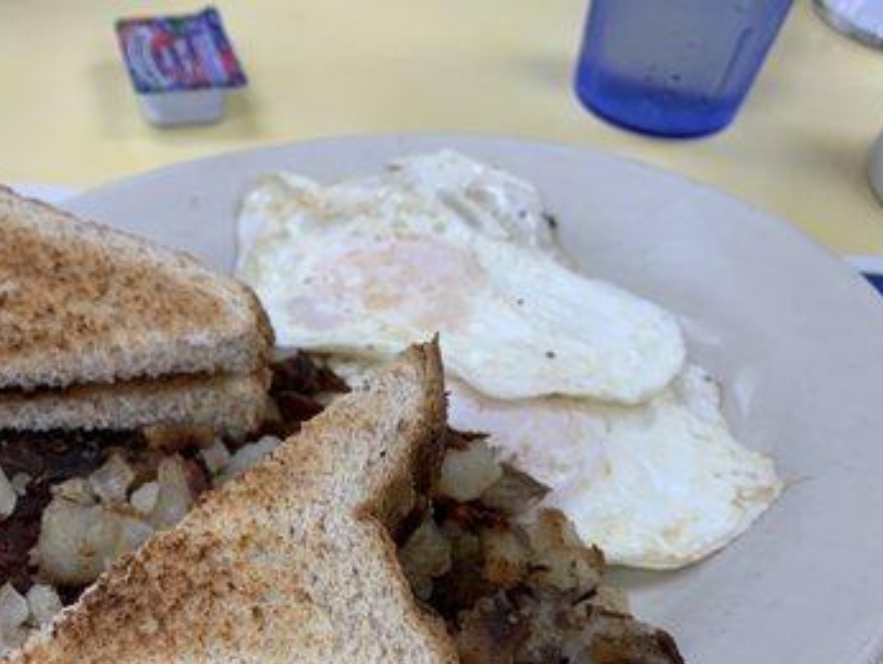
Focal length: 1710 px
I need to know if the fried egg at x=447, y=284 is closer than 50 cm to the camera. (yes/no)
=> Yes.
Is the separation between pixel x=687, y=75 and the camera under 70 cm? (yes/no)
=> Yes.
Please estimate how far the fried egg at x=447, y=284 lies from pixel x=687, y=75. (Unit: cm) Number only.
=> 11.9
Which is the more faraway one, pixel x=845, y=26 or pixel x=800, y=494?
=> pixel x=845, y=26
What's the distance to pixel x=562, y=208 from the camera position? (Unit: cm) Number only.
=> 40.8
